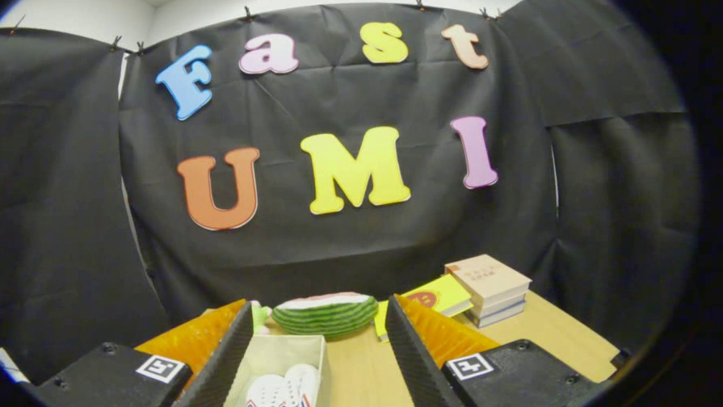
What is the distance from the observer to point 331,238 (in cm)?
85.7

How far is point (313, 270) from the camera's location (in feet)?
2.804

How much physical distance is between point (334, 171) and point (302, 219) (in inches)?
8.22

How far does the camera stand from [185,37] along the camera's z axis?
706 mm

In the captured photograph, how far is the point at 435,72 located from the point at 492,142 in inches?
14.58

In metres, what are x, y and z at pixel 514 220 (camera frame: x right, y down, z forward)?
(0.621, 0.080, 0.913)

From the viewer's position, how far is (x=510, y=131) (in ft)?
2.896

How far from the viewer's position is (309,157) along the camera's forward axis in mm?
832

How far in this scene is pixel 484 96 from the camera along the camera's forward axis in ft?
2.816

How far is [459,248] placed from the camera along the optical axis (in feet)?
3.020

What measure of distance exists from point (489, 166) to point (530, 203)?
0.844 feet

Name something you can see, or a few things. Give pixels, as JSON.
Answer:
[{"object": "watermelon slice", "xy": [325, 314]}, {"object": "black cloth wall", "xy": [35, 188]}, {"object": "wooden desk", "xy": [367, 406]}, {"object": "flat yellow book", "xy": [431, 296]}, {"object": "white storage box", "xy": [279, 390]}]

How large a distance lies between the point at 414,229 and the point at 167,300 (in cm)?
105.2

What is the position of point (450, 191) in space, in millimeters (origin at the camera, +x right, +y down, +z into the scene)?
(316, -46, 882)

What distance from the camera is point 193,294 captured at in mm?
809
